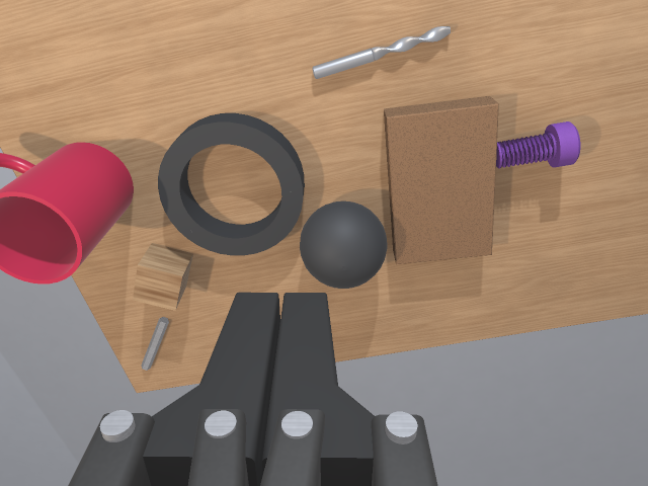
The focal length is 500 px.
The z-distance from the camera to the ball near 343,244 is 345 mm.
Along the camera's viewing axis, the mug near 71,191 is 318 mm out.
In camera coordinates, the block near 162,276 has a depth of 393 mm.
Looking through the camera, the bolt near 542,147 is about 349 mm away.
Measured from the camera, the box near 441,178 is 361 mm away.
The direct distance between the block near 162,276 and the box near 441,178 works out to 229 mm.
